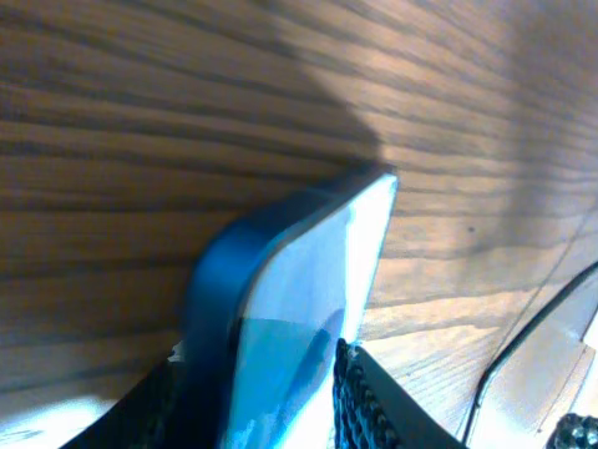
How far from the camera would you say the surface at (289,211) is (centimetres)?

approx. 8.7 cm

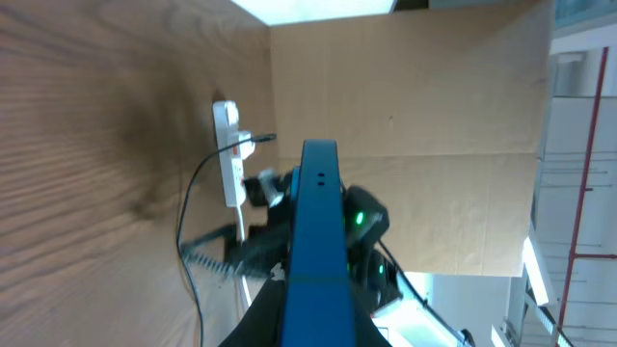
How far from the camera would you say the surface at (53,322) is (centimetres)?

approx. 27.0 cm

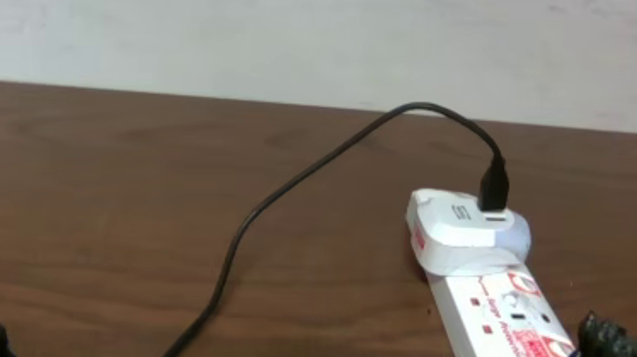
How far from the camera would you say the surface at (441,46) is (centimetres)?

approx. 60.7 cm

